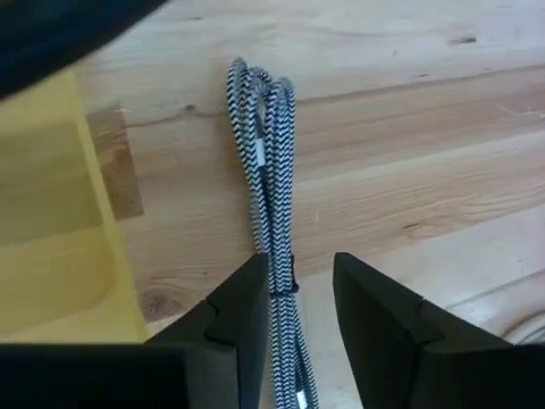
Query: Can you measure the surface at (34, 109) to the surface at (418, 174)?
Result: Roughly 16.1 cm
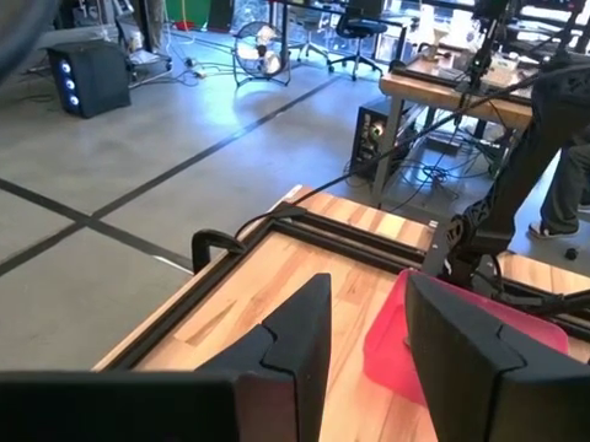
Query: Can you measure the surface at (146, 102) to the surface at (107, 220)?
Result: Roughly 185.9 cm
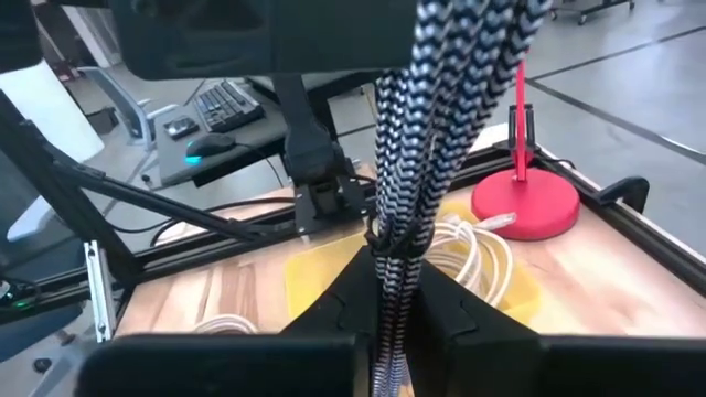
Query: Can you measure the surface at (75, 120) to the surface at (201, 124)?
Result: Roughly 306.3 cm
